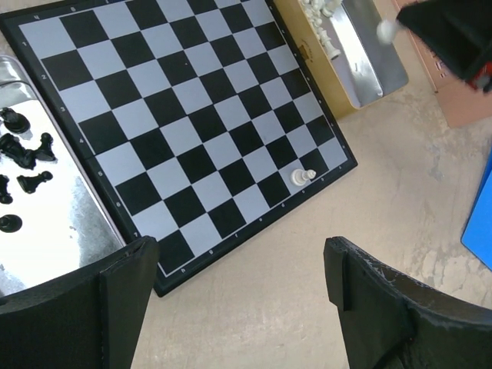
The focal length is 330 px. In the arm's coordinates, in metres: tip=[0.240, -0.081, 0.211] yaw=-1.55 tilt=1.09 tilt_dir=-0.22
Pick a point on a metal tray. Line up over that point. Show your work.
Metal tray: pixel (68, 234)
Where the gripper would land: (172, 249)
Error right in the picture ≈ -0.089 m
Error up in the picture ≈ 0.012 m
Picture right, in the arm's axes = (cos(yaw), sin(yaw)) = (cos(-1.55), sin(-1.55)) = (0.021, -1.000)
Picture up, in the arm's axes = (-sin(yaw), cos(yaw)) = (1.000, 0.021)
Move = error right · picture right + error up · picture up = -0.089 · (0.021, -1.000) + 0.012 · (1.000, 0.021) = (0.010, 0.089) m
New position = tip + move = (0.240, -0.081) + (0.010, 0.089) = (0.250, 0.008) m
Distance to move = √(0.010² + 0.089²) = 0.090 m
Lined up before moving (within 0.02 m)? 0.090 ≥ 0.02, so no
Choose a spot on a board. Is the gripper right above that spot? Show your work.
Board: pixel (172, 80)
Where the gripper would land: (172, 249)
Error right in the picture ≈ -0.011 m
Error up in the picture ≈ 0.169 m
Picture right, in the arm's axes = (cos(yaw), sin(yaw)) = (cos(-1.55), sin(-1.55)) = (0.021, -1.000)
Picture up, in the arm's axes = (-sin(yaw), cos(yaw)) = (1.000, 0.021)
Move = error right · picture right + error up · picture up = -0.011 · (0.021, -1.000) + 0.169 · (1.000, 0.021) = (0.169, 0.015) m
New position = tip + move = (0.240, -0.081) + (0.169, 0.015) = (0.409, -0.066) m
Distance to move = √(0.169² + 0.015²) = 0.170 m
Lined up (within 0.02 m)? 0.170 ≥ 0.02, so no
